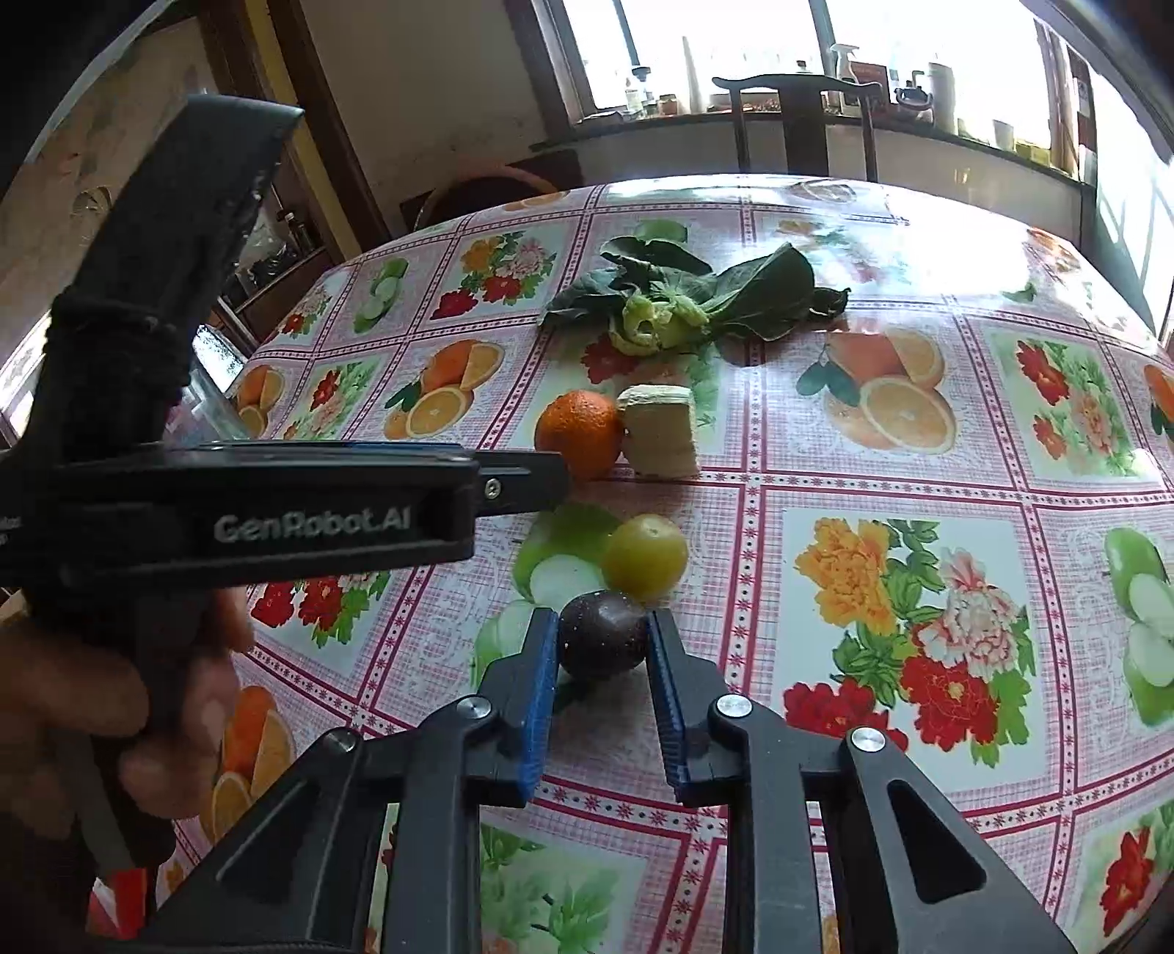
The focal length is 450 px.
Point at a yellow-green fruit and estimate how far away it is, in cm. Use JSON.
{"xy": [646, 557], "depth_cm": 13.4}
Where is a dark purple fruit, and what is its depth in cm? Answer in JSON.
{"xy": [602, 635], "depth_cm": 11.3}
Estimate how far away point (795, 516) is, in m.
0.151
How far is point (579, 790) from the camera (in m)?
0.110
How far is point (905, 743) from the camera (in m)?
0.093
